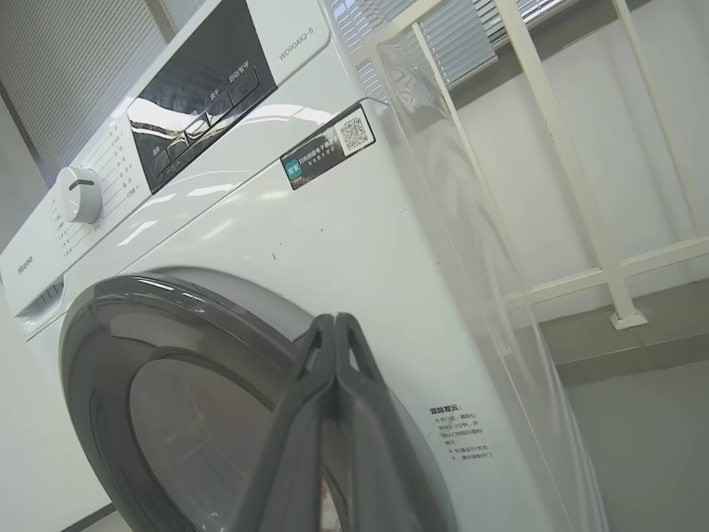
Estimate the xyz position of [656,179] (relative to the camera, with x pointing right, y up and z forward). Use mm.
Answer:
(660, 188, 830)

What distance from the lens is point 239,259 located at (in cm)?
25.6

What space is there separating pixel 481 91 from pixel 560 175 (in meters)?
0.266

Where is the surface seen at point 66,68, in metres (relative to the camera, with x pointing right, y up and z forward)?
(-1.146, 0.792, 1.323)

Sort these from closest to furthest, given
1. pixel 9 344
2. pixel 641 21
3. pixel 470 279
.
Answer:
pixel 470 279 < pixel 641 21 < pixel 9 344

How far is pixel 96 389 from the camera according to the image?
0.358m

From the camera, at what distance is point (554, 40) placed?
809 millimetres

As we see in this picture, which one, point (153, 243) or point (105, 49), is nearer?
point (153, 243)

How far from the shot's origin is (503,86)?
856mm

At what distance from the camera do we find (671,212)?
840 millimetres

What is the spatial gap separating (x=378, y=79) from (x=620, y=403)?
87.9cm

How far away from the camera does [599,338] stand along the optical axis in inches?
35.55

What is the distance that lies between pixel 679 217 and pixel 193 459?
1.063m

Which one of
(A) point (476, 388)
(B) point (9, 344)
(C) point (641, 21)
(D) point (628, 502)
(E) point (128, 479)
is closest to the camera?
(A) point (476, 388)

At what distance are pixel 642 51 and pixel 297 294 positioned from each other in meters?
0.943

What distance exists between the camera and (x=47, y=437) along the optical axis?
4.147 feet

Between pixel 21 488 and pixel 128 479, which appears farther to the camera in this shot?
pixel 21 488

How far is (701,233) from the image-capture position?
2.720ft

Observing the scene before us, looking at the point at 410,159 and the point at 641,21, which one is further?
the point at 641,21

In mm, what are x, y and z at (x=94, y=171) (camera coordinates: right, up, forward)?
(-240, 87, 312)

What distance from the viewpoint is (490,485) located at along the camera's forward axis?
23.6 centimetres

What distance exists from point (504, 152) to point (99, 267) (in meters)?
0.875

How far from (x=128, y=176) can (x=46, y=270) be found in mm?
188
